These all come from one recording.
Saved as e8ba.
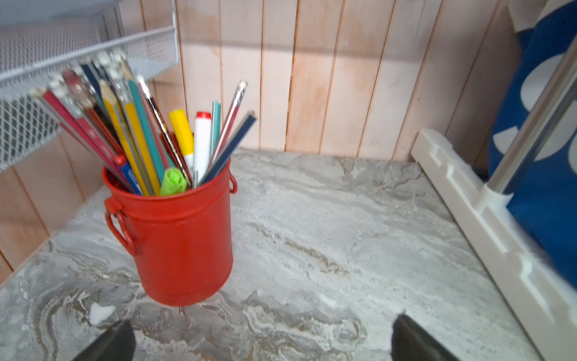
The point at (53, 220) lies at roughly thirty-one centimetres from the camera.
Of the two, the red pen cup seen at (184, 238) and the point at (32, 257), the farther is the point at (32, 257).
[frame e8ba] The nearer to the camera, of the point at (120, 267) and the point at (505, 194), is the point at (120, 267).
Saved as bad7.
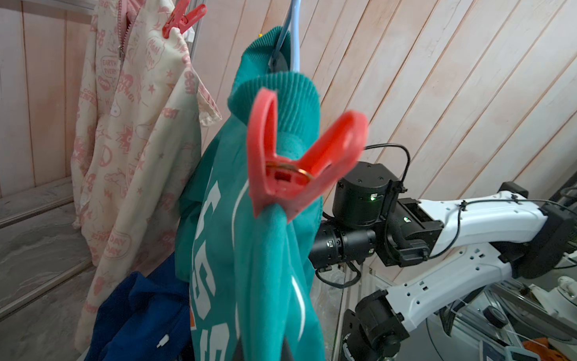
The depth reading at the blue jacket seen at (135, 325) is twenty-eight centimetres.
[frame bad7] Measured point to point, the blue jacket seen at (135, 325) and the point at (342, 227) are twenty-six centimetres apart.
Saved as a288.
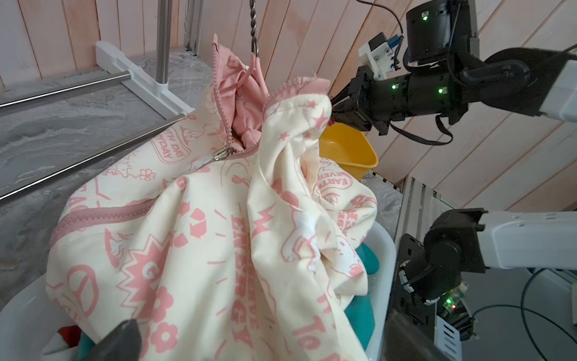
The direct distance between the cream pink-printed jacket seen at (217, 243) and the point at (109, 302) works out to seven centimetres.
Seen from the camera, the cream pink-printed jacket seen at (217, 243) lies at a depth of fifteen centimetres.
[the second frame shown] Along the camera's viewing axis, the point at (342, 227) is thirty-five centimetres out.
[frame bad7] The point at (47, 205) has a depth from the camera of forty-nine centimetres.
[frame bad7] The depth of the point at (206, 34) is seventy-seven centimetres.
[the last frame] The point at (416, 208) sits sixty-four centimetres from the camera.
